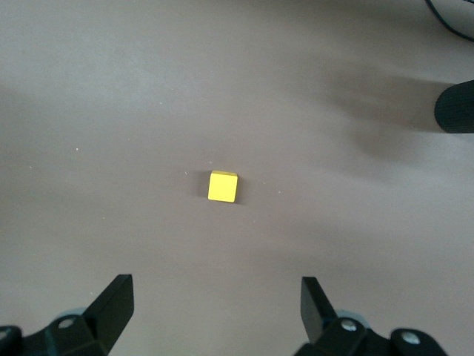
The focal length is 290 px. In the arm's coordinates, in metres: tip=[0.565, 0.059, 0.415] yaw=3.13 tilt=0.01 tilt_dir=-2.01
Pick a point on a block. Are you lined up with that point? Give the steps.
Block: at (223, 187)
Where the gripper would land: (230, 189)
Offset right in the picture ~ -0.013 m
Offset up in the picture ~ 0.005 m
Picture right, in the arm's axes = (cos(yaw), sin(yaw)) = (cos(3.13), sin(3.13)) = (-1.000, 0.012)
Picture up, in the arm's axes = (-sin(yaw), cos(yaw)) = (-0.012, -1.000)
Move = offset right * picture right + offset up * picture up = -0.013 * (-1.000, 0.012) + 0.005 * (-0.012, -1.000) = (0.013, -0.005) m
Goal = tip + move = (0.565, 0.059) + (0.013, -0.005) = (0.578, 0.054) m
Distance to move = sqrt(0.013**2 + (-0.005)**2) = 0.014 m
Lined up (within 0.02 m)? 0.014 < 0.02, so yes
